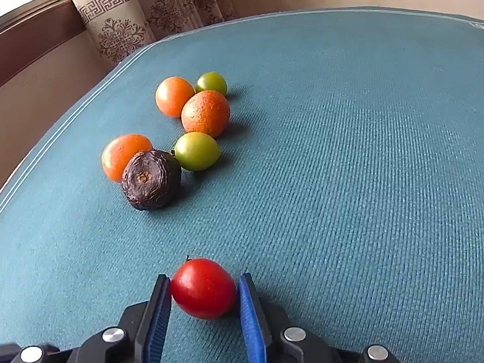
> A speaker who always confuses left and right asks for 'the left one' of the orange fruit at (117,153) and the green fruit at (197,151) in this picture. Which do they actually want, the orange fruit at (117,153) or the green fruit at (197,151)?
The green fruit.
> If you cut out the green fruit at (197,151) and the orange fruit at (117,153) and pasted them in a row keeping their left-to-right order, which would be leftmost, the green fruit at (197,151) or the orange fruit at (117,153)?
The orange fruit.
